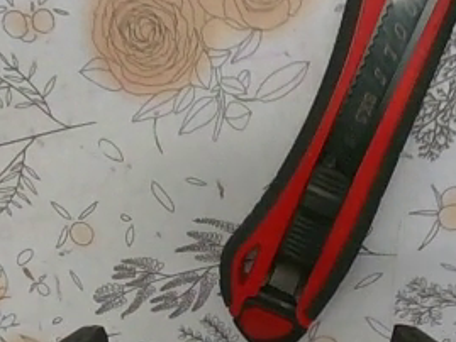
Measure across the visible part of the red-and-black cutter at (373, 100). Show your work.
Actual span: about 3.0 cm
Endpoints: (324, 76), (412, 120)
Span in the image = sqrt((412 - 324)^2 + (120 - 76)^2) = 98 px
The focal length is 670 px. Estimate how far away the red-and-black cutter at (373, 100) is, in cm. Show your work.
Distance = focal length * actual span / span in the image = 670 * 3.0 / 98 = 20.5 cm
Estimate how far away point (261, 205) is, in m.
0.22
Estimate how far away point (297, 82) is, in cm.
22.2
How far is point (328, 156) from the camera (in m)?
0.21
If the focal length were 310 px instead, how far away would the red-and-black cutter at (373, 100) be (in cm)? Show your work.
Distance = focal length * actual span / span in the image = 310 * 3.0 / 98 = 9.5 cm
